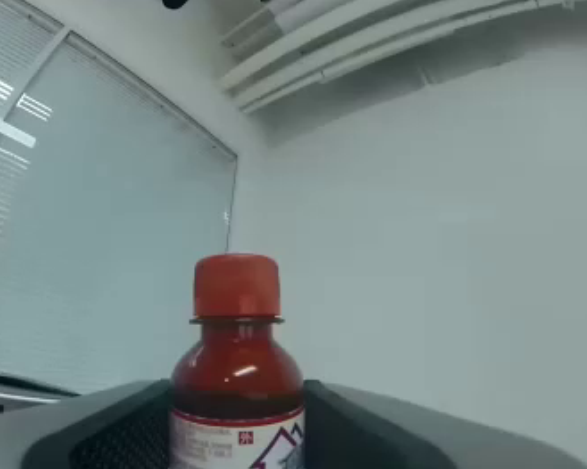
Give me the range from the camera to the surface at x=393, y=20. 113.6 centimetres
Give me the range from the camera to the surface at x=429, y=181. 121.9 centimetres
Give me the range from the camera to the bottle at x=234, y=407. 8.0 centimetres
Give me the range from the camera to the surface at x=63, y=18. 66.3 centimetres
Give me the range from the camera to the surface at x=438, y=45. 141.4 centimetres
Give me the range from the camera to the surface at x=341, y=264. 129.9 centimetres
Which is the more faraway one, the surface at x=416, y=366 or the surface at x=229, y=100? The surface at x=229, y=100
